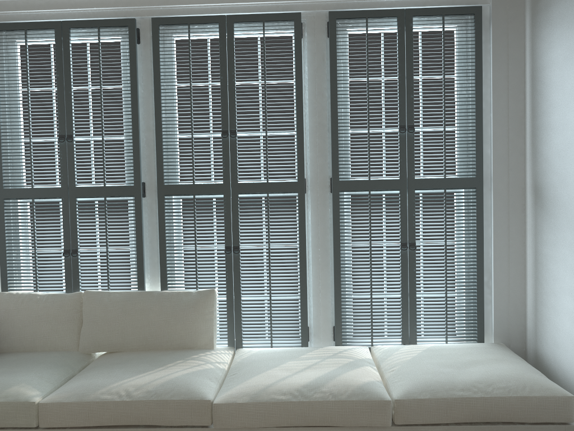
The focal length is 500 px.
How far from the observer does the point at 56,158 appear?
9.56 ft

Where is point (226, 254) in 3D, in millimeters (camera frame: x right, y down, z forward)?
(-355, 228, 2905)

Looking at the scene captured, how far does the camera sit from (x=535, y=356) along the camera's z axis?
9.05ft

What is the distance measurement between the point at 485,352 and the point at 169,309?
1730 millimetres

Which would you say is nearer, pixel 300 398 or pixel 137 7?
pixel 300 398

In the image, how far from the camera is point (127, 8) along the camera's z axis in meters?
2.89

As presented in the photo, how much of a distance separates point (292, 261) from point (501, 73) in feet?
5.28

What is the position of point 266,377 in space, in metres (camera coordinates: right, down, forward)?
(-0.10, 0.77, 2.35)

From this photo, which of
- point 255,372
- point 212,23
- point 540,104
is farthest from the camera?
point 212,23

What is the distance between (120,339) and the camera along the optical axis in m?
2.79

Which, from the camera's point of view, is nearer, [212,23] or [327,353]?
[327,353]

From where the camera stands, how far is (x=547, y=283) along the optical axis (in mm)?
2601

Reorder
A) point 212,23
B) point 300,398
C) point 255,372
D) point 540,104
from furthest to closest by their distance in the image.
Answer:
point 212,23 > point 540,104 > point 255,372 > point 300,398

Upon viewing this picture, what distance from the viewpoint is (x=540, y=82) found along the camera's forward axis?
8.66ft

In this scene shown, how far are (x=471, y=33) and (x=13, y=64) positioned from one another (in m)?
2.69

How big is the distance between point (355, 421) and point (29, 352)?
1866 mm

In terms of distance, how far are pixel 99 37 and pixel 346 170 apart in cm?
163

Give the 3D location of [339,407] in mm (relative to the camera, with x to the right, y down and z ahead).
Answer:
(228, 826, 2138)

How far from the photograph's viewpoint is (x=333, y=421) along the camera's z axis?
214cm

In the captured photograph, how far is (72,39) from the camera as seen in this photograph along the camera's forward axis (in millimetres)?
2890

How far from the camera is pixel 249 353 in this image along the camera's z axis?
9.04ft

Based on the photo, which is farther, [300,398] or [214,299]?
[214,299]

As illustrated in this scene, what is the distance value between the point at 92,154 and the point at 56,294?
84 centimetres
